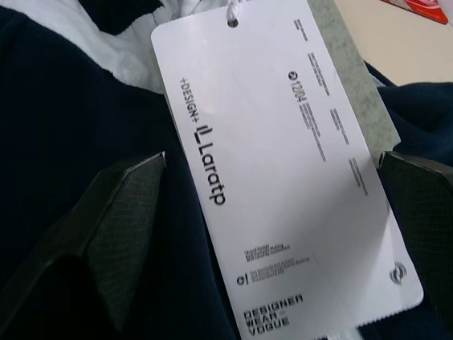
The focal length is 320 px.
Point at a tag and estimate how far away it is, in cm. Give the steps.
Location: (315, 261)
Opposite edges: (198, 195), (365, 143)
Size in pixels = √((365 - 198)² + (195 - 143)²) = 175 px
True size ≈ 5.4 cm
Depth = focal length · true size / size in pixels = 320 · 5.4 / 175 = 9.9 cm
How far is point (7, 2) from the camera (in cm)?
10.8
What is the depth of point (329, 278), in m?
0.093
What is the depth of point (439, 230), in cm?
7.0
